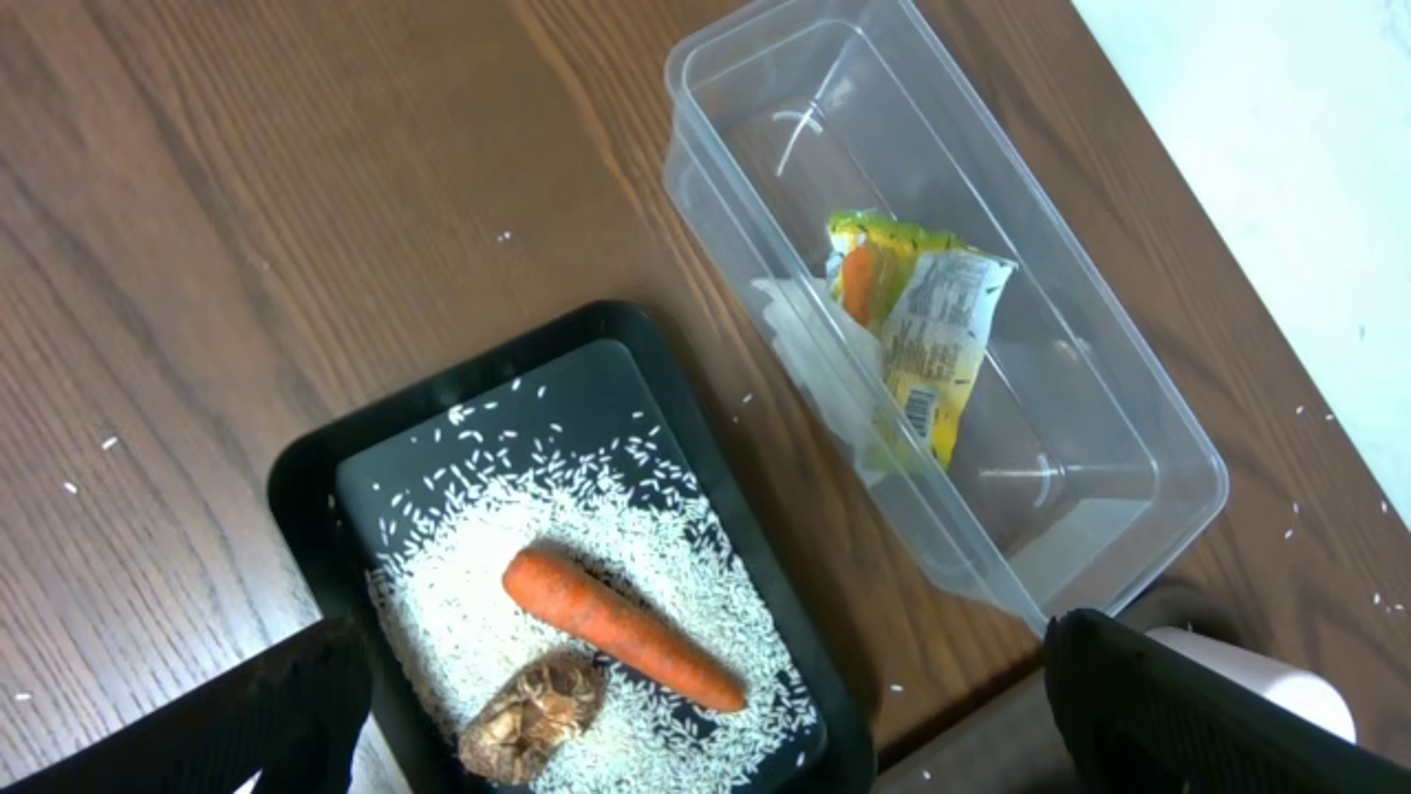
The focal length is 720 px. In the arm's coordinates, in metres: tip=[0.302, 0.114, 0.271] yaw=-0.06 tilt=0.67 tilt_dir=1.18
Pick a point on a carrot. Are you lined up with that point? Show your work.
Carrot: pixel (552, 585)
Spot straight below the gripper: (572, 555)
Error right in the image ≈ -0.010 m
Error up in the image ≈ -0.013 m
Image right, in the arm's axes = (cos(yaw), sin(yaw)) = (cos(-0.06), sin(-0.06)) = (0.998, -0.060)
Image up, in the arm's axes = (-sin(yaw), cos(yaw)) = (0.060, 0.998)
Move = error right × image right + error up × image up = -0.010 × (0.998, -0.060) + (-0.013) × (0.060, 0.998) = (-0.011, -0.012) m
Target = tip + move = (0.302, 0.114) + (-0.011, -0.012) = (0.291, 0.102) m
Distance to move = √((-0.011)² + (-0.012)²) = 0.016 m
Lined up (within 0.02 m)? 0.016 < 0.02, so yes
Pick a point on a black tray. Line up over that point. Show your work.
Black tray: pixel (331, 537)
Spot straight below the gripper: (572, 555)
Error right in the image ≈ -0.113 m
Error up in the image ≈ 0.008 m
Image right, in the arm's axes = (cos(yaw), sin(yaw)) = (cos(-0.06), sin(-0.06)) = (0.998, -0.060)
Image up, in the arm's axes = (-sin(yaw), cos(yaw)) = (0.060, 0.998)
Move = error right × image right + error up × image up = -0.113 × (0.998, -0.060) + 0.008 × (0.060, 0.998) = (-0.112, 0.015) m
Target = tip + move = (0.302, 0.114) + (-0.112, 0.015) = (0.190, 0.129) m
Distance to move = √((-0.112)² + 0.015²) = 0.113 m
Lined up before the move (within 0.02 m)? 0.113 ≥ 0.02, so no
